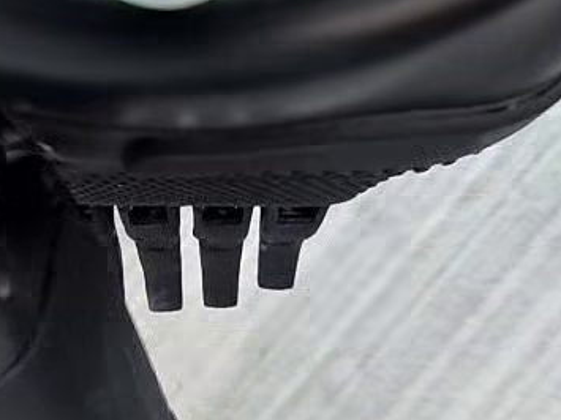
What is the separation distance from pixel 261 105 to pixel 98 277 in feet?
0.106

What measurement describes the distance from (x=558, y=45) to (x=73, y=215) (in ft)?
0.229

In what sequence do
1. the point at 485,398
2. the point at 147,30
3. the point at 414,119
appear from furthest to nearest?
1. the point at 485,398
2. the point at 414,119
3. the point at 147,30

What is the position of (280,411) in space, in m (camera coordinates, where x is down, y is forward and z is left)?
(0.253, 0.592, 0.001)

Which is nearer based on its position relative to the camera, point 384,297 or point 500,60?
point 500,60

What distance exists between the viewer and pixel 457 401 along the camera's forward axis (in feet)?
1.843

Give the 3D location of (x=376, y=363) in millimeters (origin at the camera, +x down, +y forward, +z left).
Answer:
(184, 583, -113)

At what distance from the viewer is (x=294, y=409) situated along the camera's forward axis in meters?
0.589

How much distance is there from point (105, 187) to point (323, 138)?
36mm

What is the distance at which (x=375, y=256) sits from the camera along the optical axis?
61.2 centimetres

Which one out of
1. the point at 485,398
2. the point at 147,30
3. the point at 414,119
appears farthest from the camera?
the point at 485,398

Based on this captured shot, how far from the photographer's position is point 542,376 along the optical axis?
0.556 meters

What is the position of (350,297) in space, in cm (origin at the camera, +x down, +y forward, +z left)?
(10.9, 60.5, -8.4)

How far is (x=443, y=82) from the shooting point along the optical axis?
0.218 feet

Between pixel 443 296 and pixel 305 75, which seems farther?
pixel 443 296

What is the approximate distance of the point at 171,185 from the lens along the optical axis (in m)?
0.082

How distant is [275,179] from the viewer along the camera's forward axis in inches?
3.43

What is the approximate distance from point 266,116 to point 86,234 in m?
0.030

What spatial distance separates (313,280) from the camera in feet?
2.031

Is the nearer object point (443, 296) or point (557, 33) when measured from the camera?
point (557, 33)

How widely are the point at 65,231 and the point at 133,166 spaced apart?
15 millimetres

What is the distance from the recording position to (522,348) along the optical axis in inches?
22.26

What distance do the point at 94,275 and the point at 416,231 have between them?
1.899 ft
